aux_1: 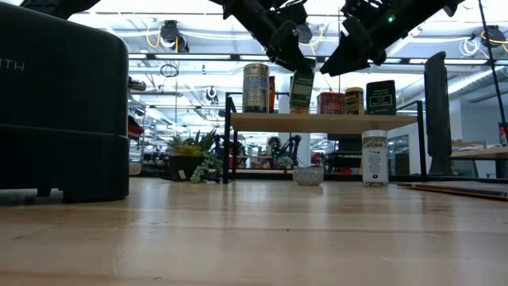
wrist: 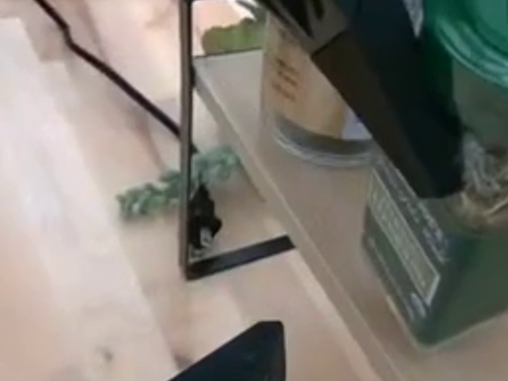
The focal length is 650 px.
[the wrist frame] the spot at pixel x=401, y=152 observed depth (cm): 12.0
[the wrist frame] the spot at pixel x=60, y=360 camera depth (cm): 34.5
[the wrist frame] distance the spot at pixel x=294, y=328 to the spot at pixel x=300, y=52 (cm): 19.4
